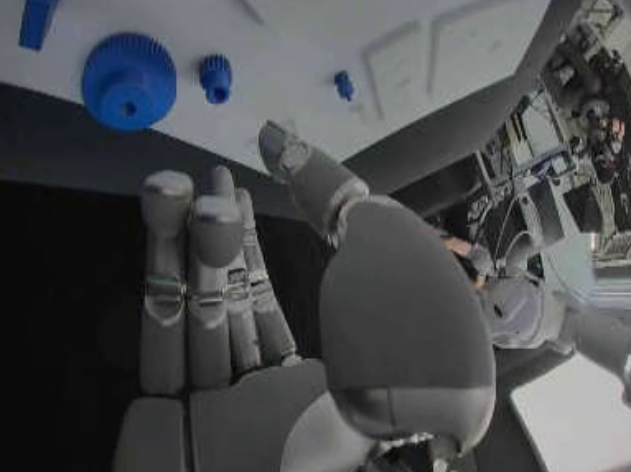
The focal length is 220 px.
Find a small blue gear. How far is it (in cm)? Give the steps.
Location: (215, 76)
Edge pixels: (215, 55), (215, 104)
Span in pixels = 104 - 55 = 49 px
Real span ≈ 2.7 cm
Depth = focal length × real span / span in pixels = 220 × 2.7 / 49 = 12.1 cm
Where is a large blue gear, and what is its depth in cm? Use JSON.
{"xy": [127, 83], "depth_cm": 8.7}
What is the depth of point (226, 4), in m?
0.093
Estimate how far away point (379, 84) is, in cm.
18.6
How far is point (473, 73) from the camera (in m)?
0.195
